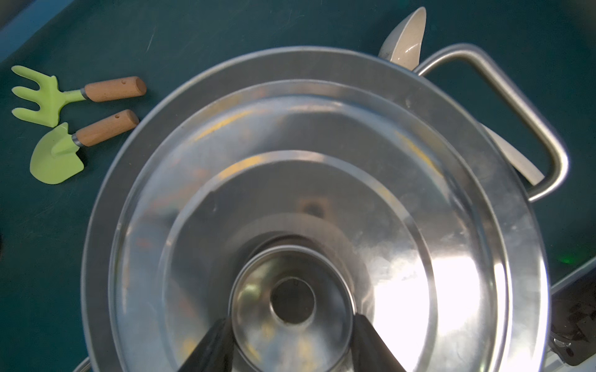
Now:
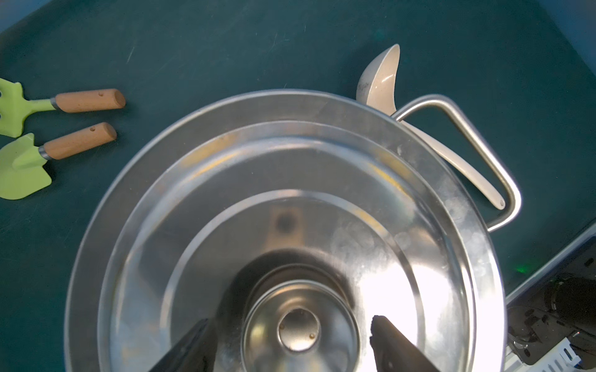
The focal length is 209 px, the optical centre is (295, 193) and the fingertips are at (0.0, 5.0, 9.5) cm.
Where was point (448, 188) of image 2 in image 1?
[470, 142]
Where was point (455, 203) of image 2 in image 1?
[480, 159]
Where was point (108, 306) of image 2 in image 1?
[114, 275]
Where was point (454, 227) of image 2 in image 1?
[480, 190]
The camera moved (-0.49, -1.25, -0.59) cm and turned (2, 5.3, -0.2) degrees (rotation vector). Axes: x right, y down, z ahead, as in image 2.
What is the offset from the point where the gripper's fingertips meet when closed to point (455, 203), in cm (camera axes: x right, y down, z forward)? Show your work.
In image 1: (480, 159)
Lens distortion: small, but non-square pixels can throw off triangulation
Depth by eye ≈ 13.1 cm
Right of the camera = (x - centre x) * depth / focal length = (455 - 295) * 13.1 / 209 = 10.0 cm
Down from the camera = (y - centre y) * depth / focal length = (203 - 193) * 13.1 / 209 = 0.6 cm
From the fingertips = (right, down, depth) - fingertips = (10.0, 0.6, 13.1) - (0.0, 5.0, 9.5) = (10.0, -4.4, 3.6) cm
Between the fingers? no
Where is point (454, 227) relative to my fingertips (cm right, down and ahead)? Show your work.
In image 1: (480, 190)
Lens distortion: small, but non-square pixels can throw off triangulation
Depth by eye ≈ 13.2 cm
Right of the camera ≈ 10.1 cm
Down from the camera ≈ 2.0 cm
From the fingertips = (right, down, depth) - fingertips = (10.1, 2.0, 13.2) - (0.0, 5.0, 9.5) = (10.1, -3.0, 3.7) cm
Between the fingers? no
